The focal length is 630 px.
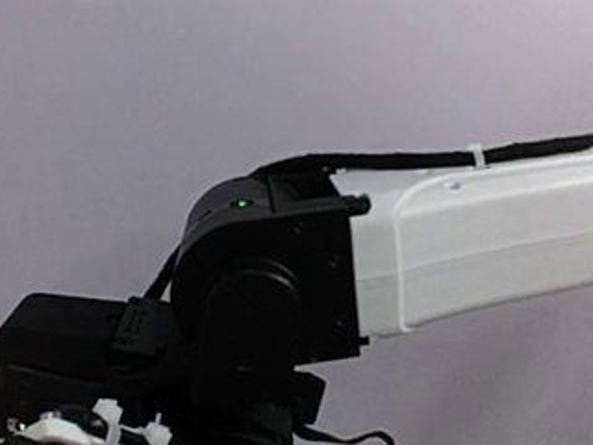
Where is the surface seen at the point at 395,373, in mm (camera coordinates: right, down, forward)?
(88, 134, 545)

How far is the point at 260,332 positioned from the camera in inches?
8.00

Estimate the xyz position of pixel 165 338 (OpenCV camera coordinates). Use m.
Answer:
(-0.048, 0.044, 0.230)

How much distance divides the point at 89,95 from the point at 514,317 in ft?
1.35

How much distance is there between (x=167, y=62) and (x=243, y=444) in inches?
14.33

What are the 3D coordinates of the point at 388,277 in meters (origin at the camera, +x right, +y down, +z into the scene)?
(0.032, 0.019, 0.216)

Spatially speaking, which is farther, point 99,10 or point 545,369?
point 545,369

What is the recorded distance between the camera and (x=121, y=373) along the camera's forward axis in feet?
0.72

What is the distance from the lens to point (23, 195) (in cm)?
54.2

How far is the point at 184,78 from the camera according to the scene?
0.50 m

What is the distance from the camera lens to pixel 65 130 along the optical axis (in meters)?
0.52

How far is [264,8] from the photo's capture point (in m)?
0.48

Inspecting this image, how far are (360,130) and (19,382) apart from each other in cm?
34.2

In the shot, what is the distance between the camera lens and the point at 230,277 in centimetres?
20.1

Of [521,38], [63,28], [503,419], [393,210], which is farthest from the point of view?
[503,419]

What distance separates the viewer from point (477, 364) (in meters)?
0.54

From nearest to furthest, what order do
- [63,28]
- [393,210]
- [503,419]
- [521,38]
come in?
[393,210] → [521,38] → [63,28] → [503,419]

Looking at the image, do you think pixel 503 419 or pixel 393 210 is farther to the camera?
pixel 503 419

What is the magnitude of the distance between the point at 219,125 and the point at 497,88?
22.7cm

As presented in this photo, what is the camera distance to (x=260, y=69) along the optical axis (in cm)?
49.4

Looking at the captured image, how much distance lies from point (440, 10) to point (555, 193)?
0.962 feet

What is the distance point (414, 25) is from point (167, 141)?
22.2 cm

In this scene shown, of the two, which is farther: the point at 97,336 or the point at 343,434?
the point at 343,434
